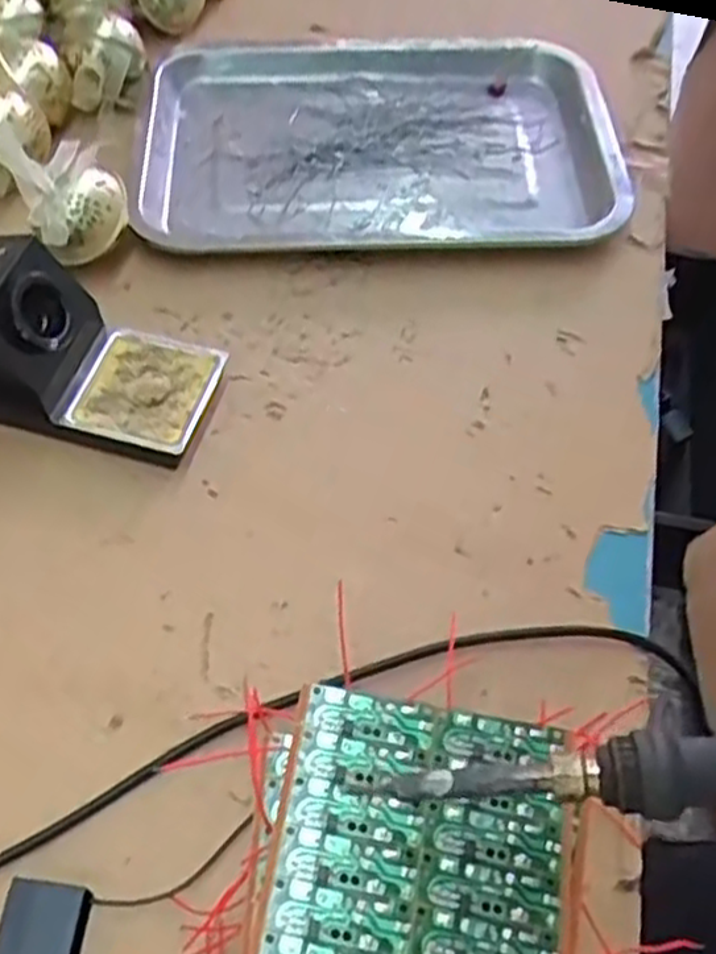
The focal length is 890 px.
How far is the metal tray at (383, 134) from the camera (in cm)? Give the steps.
Edge pixels: (134, 152), (619, 143)
Physical span ≈ 31.7 cm
Span in the image = √((619 - 134)² + (152 - 143)²) = 485 px
Depth = focal length · physical span / span in the image = 890 · 31.7 / 485 = 58.2 cm
